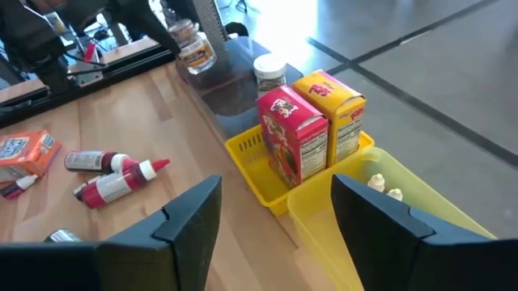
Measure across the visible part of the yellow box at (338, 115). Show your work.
True size ≈ 10.1 cm
Edges: (319, 70), (354, 151)
Apparent size = sqrt((354 - 319)^2 + (151 - 70)^2) = 88 px
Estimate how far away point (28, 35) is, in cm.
46.2
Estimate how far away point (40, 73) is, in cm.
51.7
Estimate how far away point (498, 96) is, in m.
1.55
